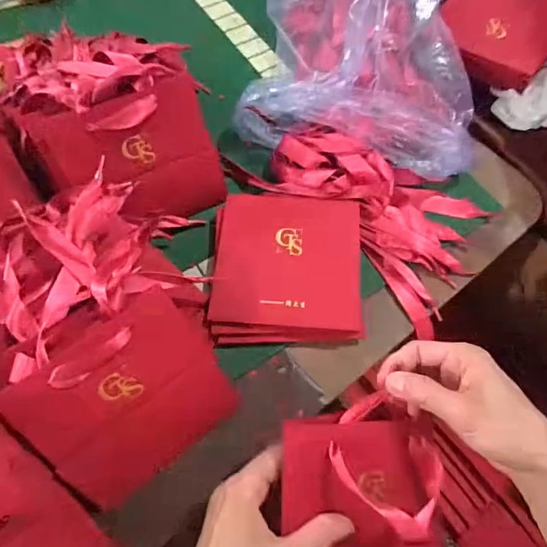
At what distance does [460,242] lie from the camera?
474mm

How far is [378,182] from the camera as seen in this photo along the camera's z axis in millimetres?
454

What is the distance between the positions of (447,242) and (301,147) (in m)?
0.19

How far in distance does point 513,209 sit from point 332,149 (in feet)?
0.70

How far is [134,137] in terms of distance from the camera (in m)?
0.42

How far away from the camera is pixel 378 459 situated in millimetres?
335

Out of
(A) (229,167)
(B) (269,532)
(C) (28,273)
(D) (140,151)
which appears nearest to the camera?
(B) (269,532)

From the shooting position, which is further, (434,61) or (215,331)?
(434,61)

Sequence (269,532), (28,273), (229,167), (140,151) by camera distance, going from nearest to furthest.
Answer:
(269,532), (28,273), (140,151), (229,167)

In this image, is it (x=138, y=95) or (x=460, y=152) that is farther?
(x=460, y=152)

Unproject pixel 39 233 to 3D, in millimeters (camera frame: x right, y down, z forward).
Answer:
(-195, -33, 373)

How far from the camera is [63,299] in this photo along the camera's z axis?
1.161ft

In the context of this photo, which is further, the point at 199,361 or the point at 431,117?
the point at 431,117

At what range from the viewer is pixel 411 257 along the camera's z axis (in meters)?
0.46

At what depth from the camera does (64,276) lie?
14.27 inches

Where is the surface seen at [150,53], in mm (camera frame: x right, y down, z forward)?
(-125, -225, 453)

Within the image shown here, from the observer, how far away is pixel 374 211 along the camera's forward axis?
457mm

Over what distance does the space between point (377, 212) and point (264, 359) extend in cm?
19.0

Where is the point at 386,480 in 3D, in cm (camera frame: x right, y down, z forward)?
(8.5, 15.4, 33.1)

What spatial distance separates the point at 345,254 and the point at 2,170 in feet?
1.04

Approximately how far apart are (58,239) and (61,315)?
2.75 inches

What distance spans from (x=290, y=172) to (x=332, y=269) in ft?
0.40

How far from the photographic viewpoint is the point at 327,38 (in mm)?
564
